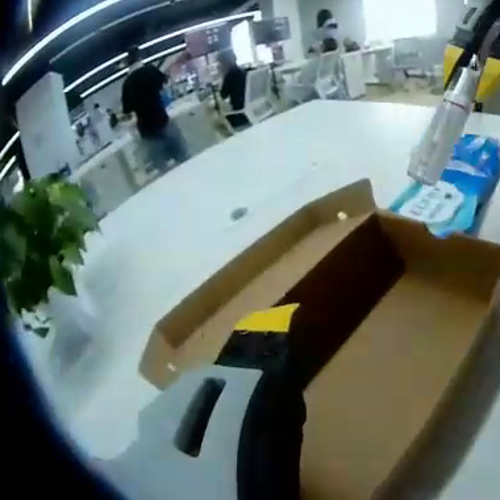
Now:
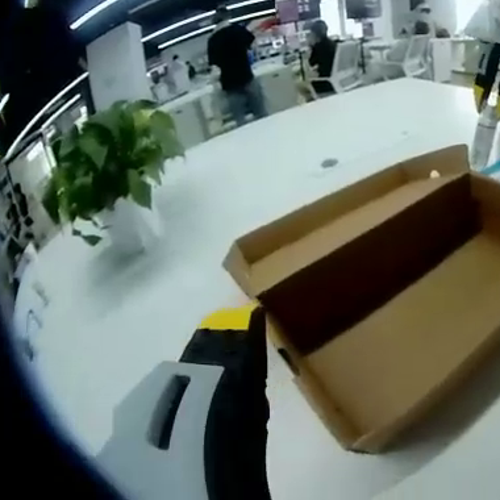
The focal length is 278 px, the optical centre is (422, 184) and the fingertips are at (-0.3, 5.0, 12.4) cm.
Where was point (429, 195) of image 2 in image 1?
[339, 244]
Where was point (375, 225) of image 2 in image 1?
[290, 288]
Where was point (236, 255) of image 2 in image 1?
[156, 343]
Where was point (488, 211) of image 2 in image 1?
[407, 251]
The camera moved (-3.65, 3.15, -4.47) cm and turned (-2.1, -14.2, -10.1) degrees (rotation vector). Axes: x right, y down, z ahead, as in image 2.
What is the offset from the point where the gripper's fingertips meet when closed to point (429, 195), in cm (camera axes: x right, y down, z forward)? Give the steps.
In image 1: (339, 244)
Lens distortion: too large to triangulate
Depth by eye ~ 31.5 cm
Right of the camera = (x - centre x) * depth / focal length = (429 - 422) * 31.5 / 278 = 0.8 cm
Down from the camera = (y - centre y) * depth / focal length = (195 - 184) * 31.5 / 278 = 1.2 cm
From the fingertips = (right, down, depth) - fingertips = (0.8, 1.2, 31.5) - (-0.3, 5.0, 12.4) = (1.1, -3.8, 19.1) cm
If I closed now, would that point be between the fingertips? no
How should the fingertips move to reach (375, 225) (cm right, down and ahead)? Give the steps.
In image 1: (290, 288)
Lens distortion: too large to triangulate
Depth by eye ~ 27.2 cm
Right of the camera = (x - centre x) * depth / focal length = (375 - 422) * 27.2 / 278 = -4.6 cm
Down from the camera = (y - centre y) * depth / focal length = (225 - 184) * 27.2 / 278 = 4.0 cm
From the fingertips = (right, down, depth) - fingertips = (-4.6, 4.0, 27.2) - (-0.3, 5.0, 12.4) = (-4.3, -1.0, 14.8) cm
If I closed now, would that point be between the fingertips? no
